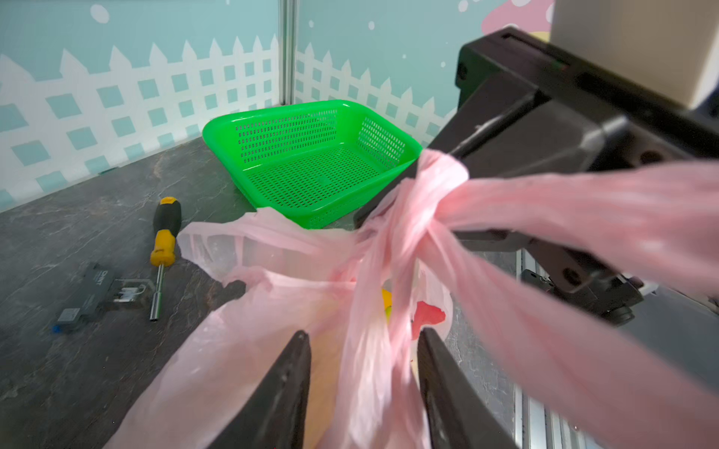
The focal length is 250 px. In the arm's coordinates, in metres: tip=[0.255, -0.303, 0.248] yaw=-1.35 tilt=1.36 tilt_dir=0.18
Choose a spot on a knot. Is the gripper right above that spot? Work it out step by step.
Knot: at (437, 183)
Going straight down, the gripper lands: below the image
Offset right in the image ≈ 0.013 m
Offset up in the image ≈ 0.028 m
Image right, in the arm's axes = (cos(yaw), sin(yaw)) = (cos(-1.35), sin(-1.35)) = (0.219, -0.976)
Image up, in the arm's axes = (-sin(yaw), cos(yaw)) = (0.976, 0.219)
Move = offset right × image right + offset up × image up = 0.013 × (0.219, -0.976) + 0.028 × (0.976, 0.219) = (0.030, -0.007) m
Target = tip + move = (0.255, -0.303) + (0.030, -0.007) = (0.285, -0.310) m
Distance to move = √(0.030² + (-0.007)²) = 0.031 m
Lined up (within 0.02 m)? 0.031 ≥ 0.02, so no
